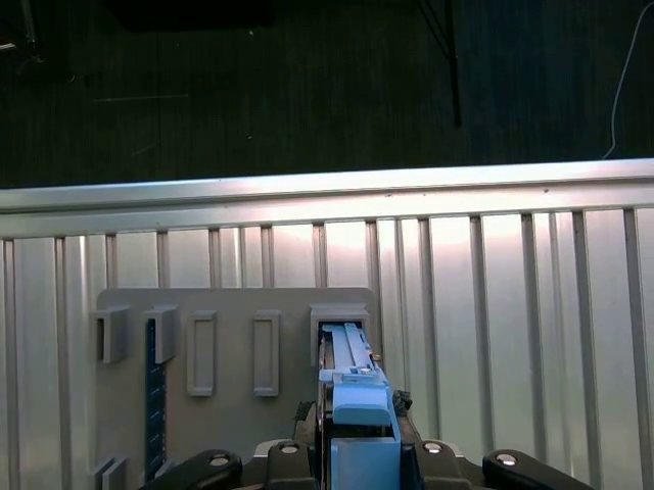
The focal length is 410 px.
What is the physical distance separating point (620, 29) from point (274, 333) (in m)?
1.41

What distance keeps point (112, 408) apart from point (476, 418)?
10.63 inches

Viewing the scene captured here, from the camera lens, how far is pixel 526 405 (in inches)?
11.97

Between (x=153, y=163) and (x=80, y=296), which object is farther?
(x=153, y=163)

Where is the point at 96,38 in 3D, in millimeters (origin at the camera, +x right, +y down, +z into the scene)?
(-641, -595, 1120)

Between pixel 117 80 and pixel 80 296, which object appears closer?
pixel 80 296

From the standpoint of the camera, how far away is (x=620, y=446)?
0.995 ft

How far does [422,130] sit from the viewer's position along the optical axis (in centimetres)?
112.4

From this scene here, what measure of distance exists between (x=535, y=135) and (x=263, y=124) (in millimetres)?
765

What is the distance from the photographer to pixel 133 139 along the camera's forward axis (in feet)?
3.67

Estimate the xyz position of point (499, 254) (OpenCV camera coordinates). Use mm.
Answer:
(132, 3, 307)

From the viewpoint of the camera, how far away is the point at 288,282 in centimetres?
30.4

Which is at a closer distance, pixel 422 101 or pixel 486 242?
pixel 486 242

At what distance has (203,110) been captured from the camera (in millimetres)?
1120

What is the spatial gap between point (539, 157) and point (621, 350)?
966 millimetres

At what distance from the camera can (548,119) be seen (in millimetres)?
1132

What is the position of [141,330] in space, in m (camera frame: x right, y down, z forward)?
(-0.134, 0.058, 0.293)

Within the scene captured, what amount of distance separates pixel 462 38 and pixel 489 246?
3.447ft

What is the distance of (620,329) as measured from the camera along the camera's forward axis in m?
0.30

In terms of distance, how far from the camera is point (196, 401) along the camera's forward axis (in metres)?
0.29

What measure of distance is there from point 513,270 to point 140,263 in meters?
0.28
